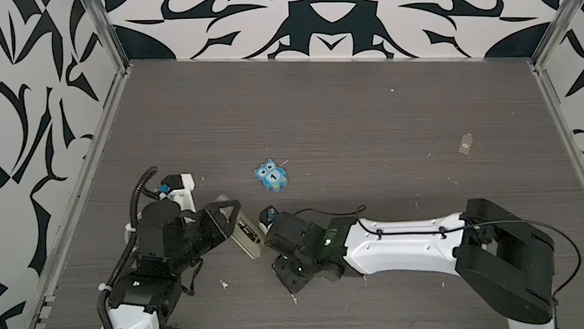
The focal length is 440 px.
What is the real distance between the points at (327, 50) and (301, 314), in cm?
69.2
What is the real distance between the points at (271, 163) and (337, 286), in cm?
30.3
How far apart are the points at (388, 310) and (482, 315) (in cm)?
17.7
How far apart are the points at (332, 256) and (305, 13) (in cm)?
70.0
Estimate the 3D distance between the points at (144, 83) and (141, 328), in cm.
80.3
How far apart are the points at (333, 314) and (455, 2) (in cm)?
80.1
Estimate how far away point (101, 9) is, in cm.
112.3
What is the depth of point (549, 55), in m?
1.224
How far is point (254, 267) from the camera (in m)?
0.874
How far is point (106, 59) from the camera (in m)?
1.227
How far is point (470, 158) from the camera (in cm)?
103.2
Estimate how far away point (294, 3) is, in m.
1.128
